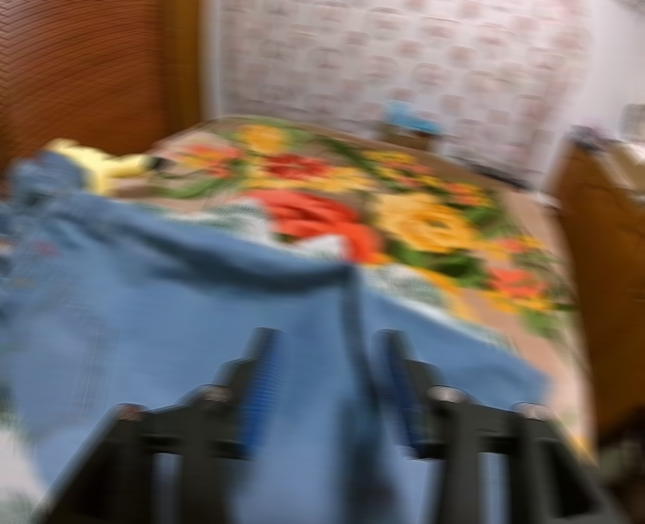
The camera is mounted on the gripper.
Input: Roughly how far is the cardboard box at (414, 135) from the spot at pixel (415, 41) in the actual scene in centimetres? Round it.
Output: 58
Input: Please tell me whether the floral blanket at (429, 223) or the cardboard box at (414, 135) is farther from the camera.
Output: cardboard box
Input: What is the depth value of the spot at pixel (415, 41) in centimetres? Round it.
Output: 133
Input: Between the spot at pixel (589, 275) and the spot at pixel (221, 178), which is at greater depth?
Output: spot at pixel (589, 275)
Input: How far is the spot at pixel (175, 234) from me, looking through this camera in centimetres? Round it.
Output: 20
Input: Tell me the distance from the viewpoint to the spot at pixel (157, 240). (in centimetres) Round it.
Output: 20
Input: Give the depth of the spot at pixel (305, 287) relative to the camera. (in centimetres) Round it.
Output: 19
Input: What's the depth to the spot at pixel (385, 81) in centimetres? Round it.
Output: 154
